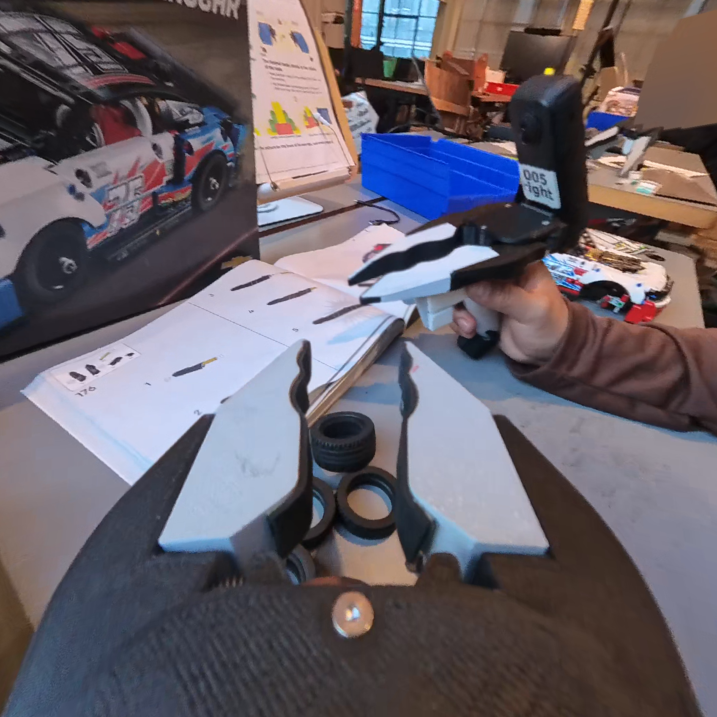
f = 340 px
Input: Which is the closer of the two, the spot at pixel column 16, row 461 or the spot at pixel column 387, row 207?
A. the spot at pixel column 387, row 207
B. the spot at pixel column 16, row 461
Output: B
Input: Is distance camera to the spot at pixel column 363, row 339 smaller than 0.2 meters?
A. No
B. Yes
Output: A
Input: Which one is more distant from the lens: the spot at pixel column 329, row 551 or the spot at pixel column 661, row 196?
A. the spot at pixel column 329, row 551
B. the spot at pixel column 661, row 196
Output: B
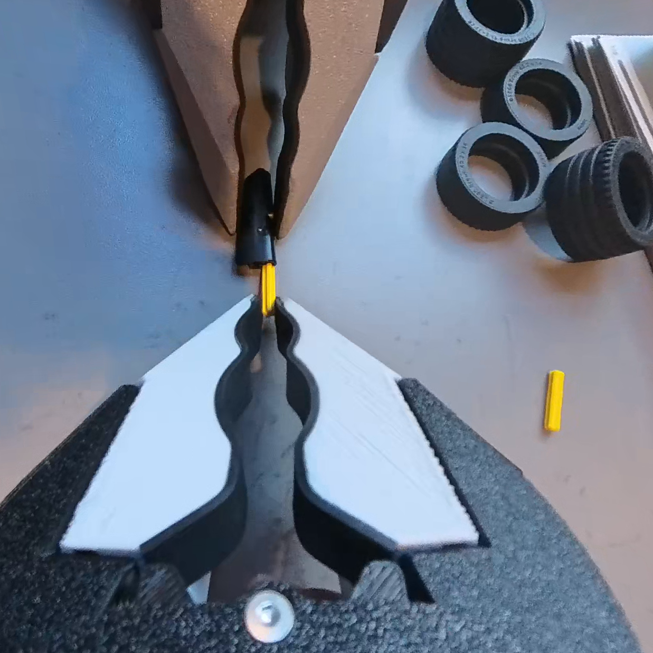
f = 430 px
Input: Which is the closer of the two, the spot at pixel column 34, row 380 or the spot at pixel column 636, row 322?
A. the spot at pixel column 34, row 380
B. the spot at pixel column 636, row 322
Output: A
Input: Is distance camera to the spot at pixel column 304, row 37 smaller than 0.06 meters?
A. No
B. Yes
Output: A
Input: Which one is more distant from the lens: the spot at pixel column 638, row 538 or the spot at pixel column 571, row 545?
A. the spot at pixel column 571, row 545
B. the spot at pixel column 638, row 538
Output: B
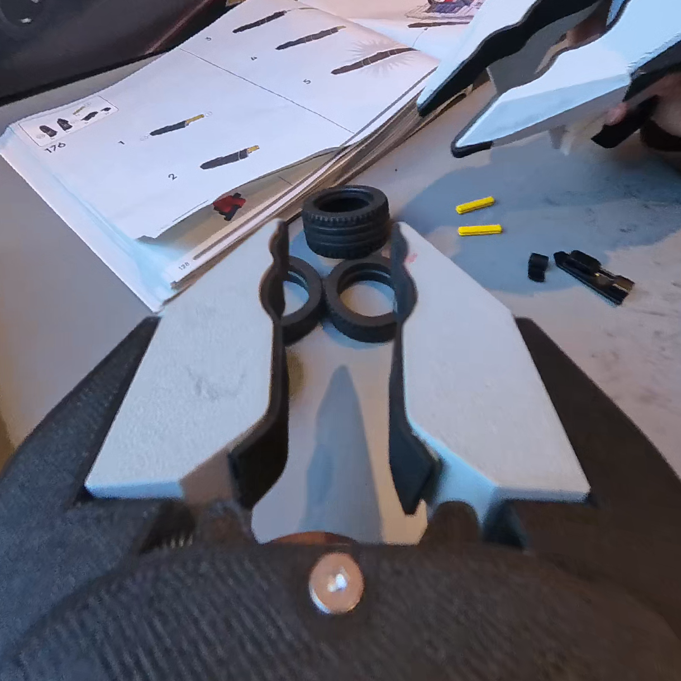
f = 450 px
Input: Which is the closer of the two, the spot at pixel column 490, row 71 or the spot at pixel column 649, row 482?
A. the spot at pixel column 490, row 71
B. the spot at pixel column 649, row 482
Output: B
Input: Is distance camera to the spot at pixel column 419, row 358 smaller than 0.1 meters?
A. Yes
B. No
Output: A
Input: Which one is more distant from the lens: the spot at pixel column 301, row 667 or the spot at pixel column 204, row 31?
A. the spot at pixel column 204, row 31
B. the spot at pixel column 301, row 667
Output: A
